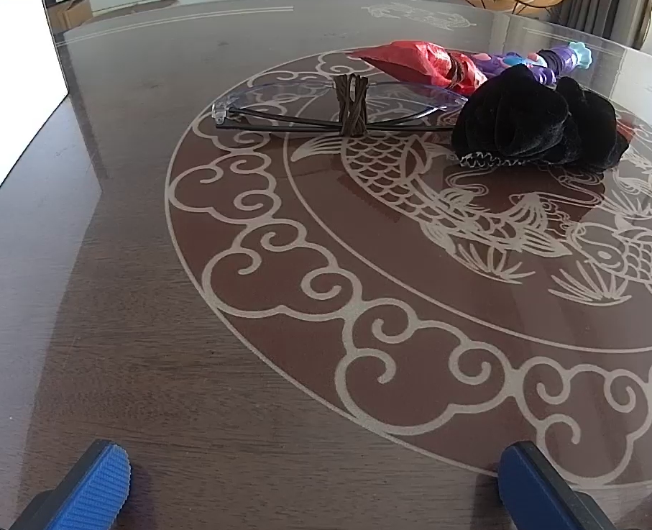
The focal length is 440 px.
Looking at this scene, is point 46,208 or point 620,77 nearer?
point 46,208

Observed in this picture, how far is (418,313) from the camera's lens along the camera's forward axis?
137mm

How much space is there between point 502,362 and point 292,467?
0.070 m

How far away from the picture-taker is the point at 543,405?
11.5 centimetres

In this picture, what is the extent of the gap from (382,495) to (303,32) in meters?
0.342

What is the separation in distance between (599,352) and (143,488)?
14.7 cm

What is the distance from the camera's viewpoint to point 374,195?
0.177 metres

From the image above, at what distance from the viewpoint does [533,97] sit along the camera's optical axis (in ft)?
0.506

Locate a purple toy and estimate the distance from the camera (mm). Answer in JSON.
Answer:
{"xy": [543, 59], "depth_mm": 259}

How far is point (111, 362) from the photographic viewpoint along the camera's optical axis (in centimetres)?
12.2

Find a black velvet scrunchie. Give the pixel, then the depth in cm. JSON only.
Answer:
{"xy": [537, 126], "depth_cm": 15.5}

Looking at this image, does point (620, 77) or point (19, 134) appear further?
point (620, 77)

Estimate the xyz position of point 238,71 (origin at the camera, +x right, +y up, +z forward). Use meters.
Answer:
(-0.056, 0.129, 0.268)

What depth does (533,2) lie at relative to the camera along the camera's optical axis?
146.0cm

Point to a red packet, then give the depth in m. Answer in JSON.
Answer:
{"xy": [419, 62], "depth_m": 0.182}

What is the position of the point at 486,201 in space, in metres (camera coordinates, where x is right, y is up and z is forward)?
(0.067, 0.028, 0.177)

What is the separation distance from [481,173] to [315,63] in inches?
5.81

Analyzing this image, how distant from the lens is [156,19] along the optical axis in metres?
0.392

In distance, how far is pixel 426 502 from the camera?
9.7cm

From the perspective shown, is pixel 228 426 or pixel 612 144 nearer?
pixel 228 426
